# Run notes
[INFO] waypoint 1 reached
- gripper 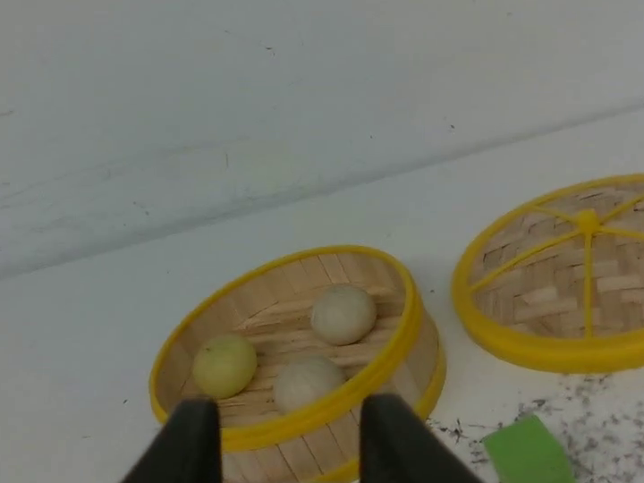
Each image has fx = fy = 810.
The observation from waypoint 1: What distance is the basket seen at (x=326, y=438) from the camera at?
Approx. 53.0 cm.
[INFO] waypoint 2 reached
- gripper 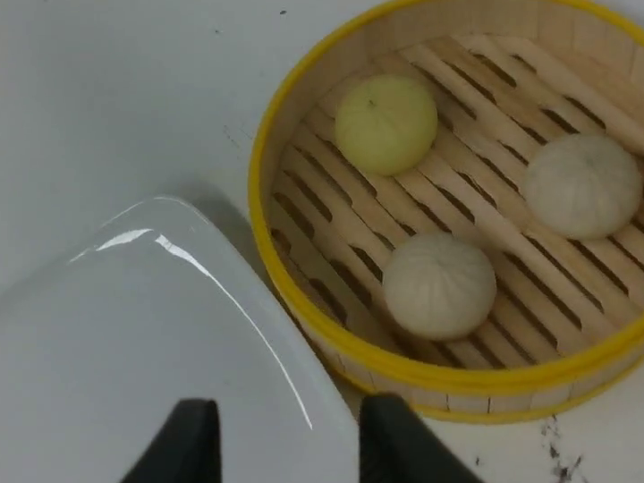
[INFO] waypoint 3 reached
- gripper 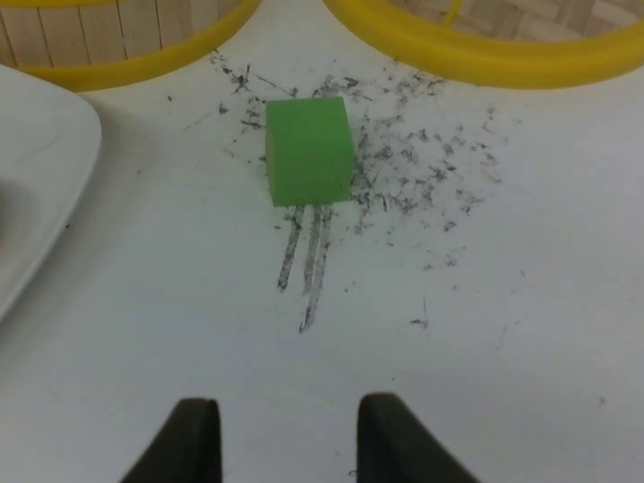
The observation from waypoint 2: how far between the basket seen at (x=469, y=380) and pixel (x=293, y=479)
Approx. 11.1 cm.
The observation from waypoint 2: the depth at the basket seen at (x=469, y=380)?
Approx. 36.3 cm.
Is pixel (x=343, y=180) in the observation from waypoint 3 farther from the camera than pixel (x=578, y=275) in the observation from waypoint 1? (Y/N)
N.
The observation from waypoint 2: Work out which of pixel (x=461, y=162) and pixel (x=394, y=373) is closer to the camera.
Pixel (x=394, y=373).
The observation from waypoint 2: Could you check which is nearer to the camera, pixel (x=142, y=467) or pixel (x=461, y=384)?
Pixel (x=142, y=467).
